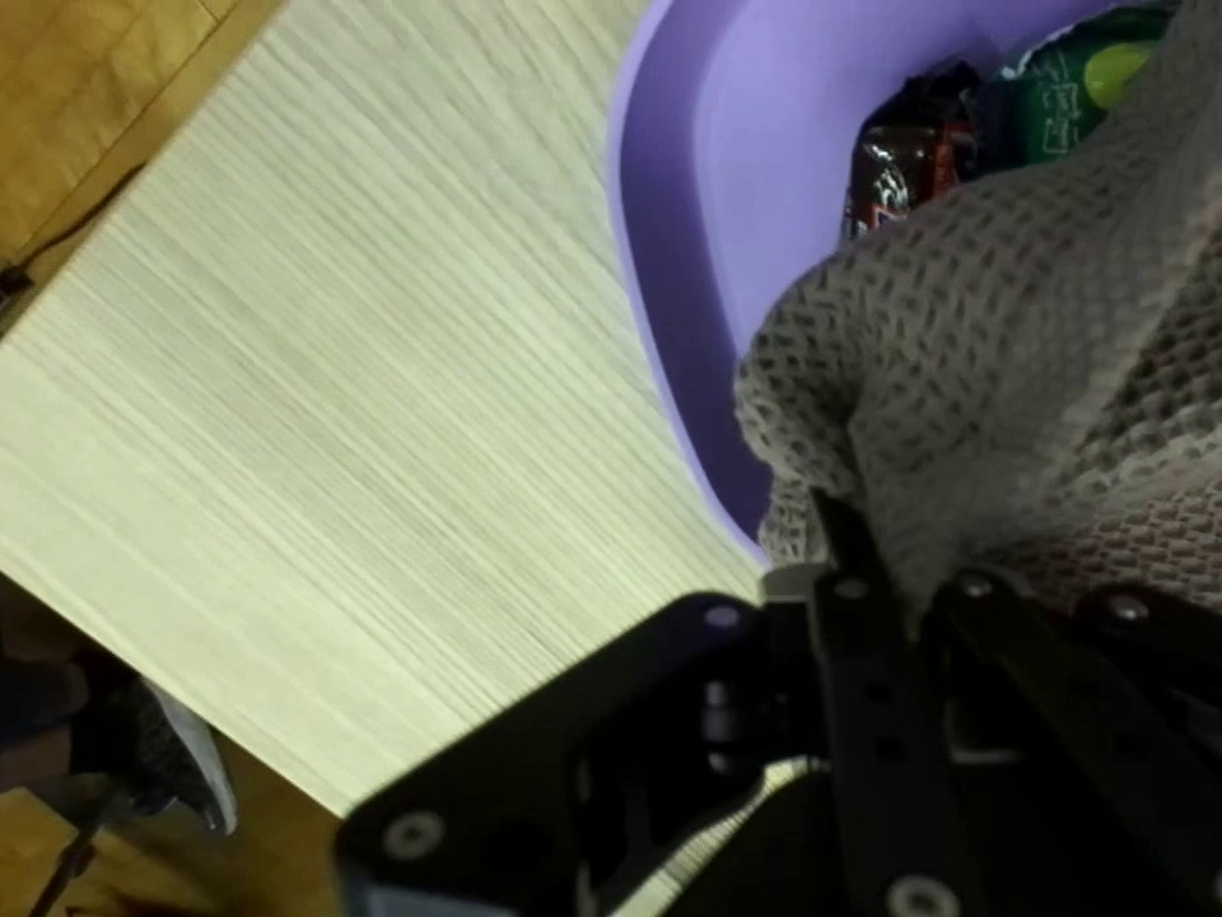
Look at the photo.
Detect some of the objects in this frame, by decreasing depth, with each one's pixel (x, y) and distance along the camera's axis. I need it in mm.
1. purple plastic bowl: [735, 124]; 221 mm
2. green snack package: [1039, 108]; 189 mm
3. brown candy wrapper: [920, 144]; 188 mm

